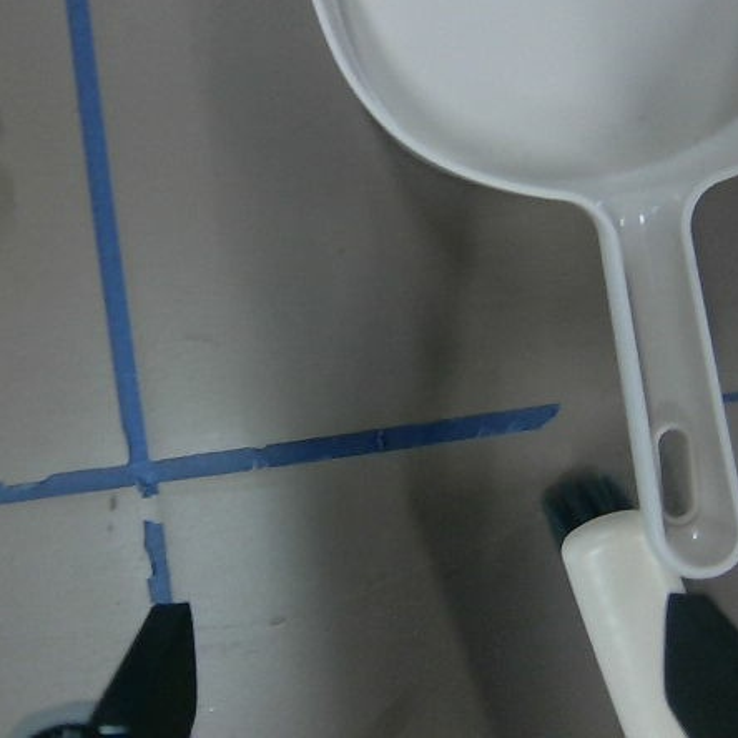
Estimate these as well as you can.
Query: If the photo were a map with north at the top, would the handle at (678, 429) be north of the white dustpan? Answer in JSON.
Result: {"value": "no"}
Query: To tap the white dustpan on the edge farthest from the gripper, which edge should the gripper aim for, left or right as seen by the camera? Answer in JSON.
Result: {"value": "right"}
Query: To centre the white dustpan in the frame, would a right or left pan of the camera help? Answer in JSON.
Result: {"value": "right"}
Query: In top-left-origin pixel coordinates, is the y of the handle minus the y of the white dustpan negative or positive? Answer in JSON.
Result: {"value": "positive"}
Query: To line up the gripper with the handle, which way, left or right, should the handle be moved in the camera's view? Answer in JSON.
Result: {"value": "left"}
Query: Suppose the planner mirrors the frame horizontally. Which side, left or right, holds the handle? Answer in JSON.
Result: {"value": "left"}
